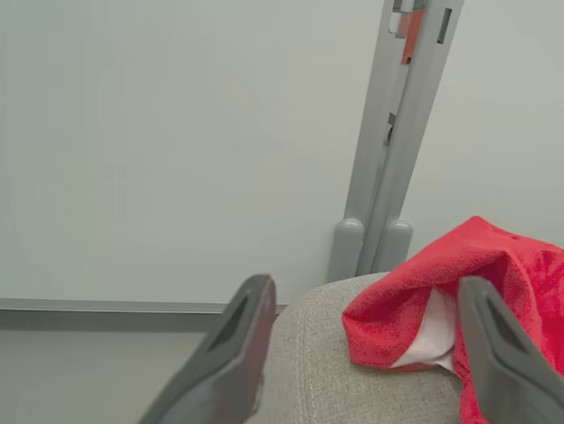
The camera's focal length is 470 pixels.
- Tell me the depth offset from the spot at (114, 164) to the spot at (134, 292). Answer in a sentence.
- In this image, the spot at (134, 292) is behind the spot at (114, 164) by roughly 0.100 m.
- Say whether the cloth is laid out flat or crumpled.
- Crumpled
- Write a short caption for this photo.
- Red cloth on a fabric surface
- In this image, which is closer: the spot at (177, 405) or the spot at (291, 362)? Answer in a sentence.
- In this photo, of the spot at (177, 405) and the spot at (291, 362), the one closer to the camera is the spot at (177, 405).
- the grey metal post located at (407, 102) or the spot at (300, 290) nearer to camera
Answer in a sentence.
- Out of the grey metal post located at (407, 102) and the spot at (300, 290), closest to the camera is the grey metal post located at (407, 102).
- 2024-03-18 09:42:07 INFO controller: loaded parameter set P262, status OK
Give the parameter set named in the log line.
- P262
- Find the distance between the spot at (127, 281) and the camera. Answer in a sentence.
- Measured from the camera, the spot at (127, 281) is 0.653 m away.
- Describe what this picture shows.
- A red cloth with a white patch lies crumpled on a rounded, beige-grey fabric surface, with pale panels and grey metal posts behind it and two grey gripper fingers in front.
